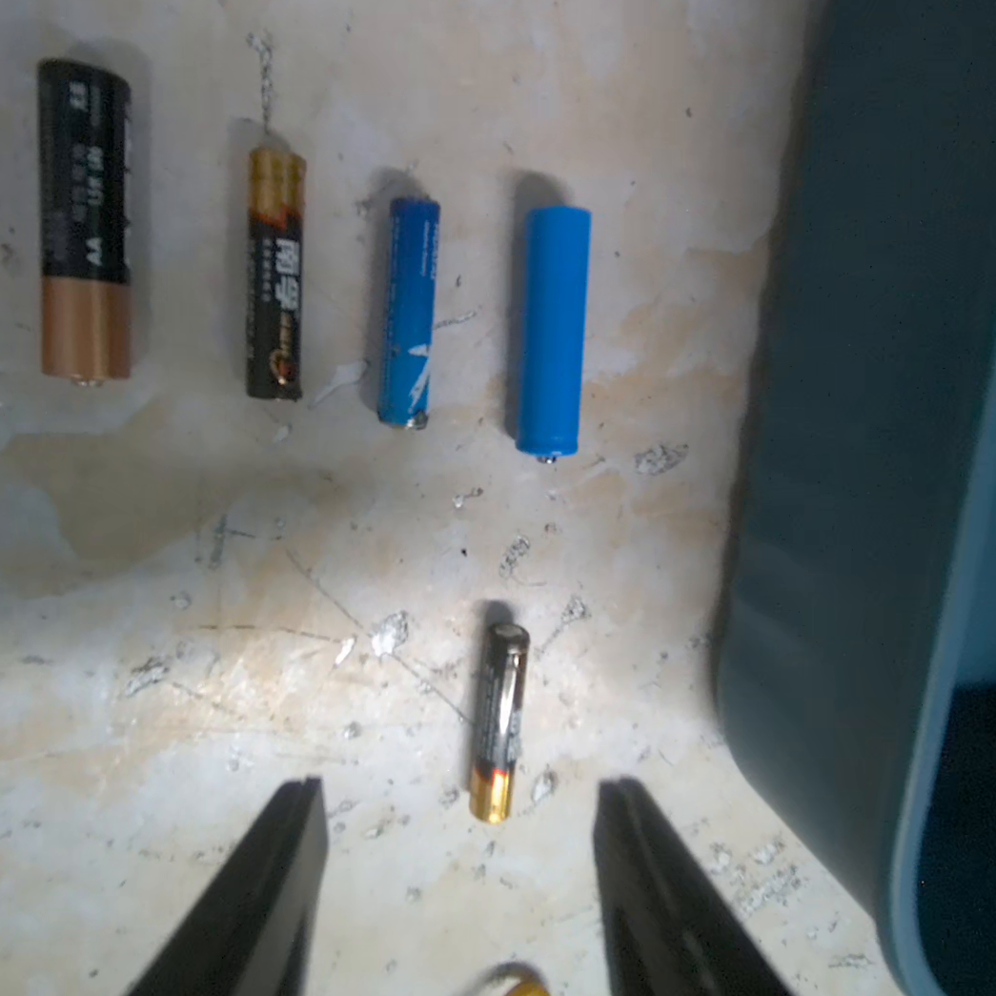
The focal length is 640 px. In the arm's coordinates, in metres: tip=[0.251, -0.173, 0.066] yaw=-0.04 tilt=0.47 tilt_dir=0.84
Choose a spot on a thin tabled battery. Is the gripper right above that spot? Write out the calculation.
Thin tabled battery: at (501, 718)
Going straight down, the gripper lands at: (405, 655)
Gap right in the picture ≈ 0.020 m
Gap up in the picture ≈ -0.013 m
Picture right, in the arm's axes = (cos(yaw), sin(yaw)) = (cos(-0.04), sin(-0.04)) = (0.999, -0.040)
Picture up, in the arm's axes = (-sin(yaw), cos(yaw)) = (0.040, 0.999)
Move = gap right × picture right + gap up × picture up = 0.020 × (0.999, -0.040) + (-0.013) × (0.040, 0.999) = (0.019, -0.014) m
Goal = tip + move = (0.251, -0.173) + (0.019, -0.014) = (0.270, -0.187) m
Distance to move = √(0.019² + (-0.014)²) = 0.024 m
Lined up (within 0.02 m)? 0.024 ≥ 0.02, so no
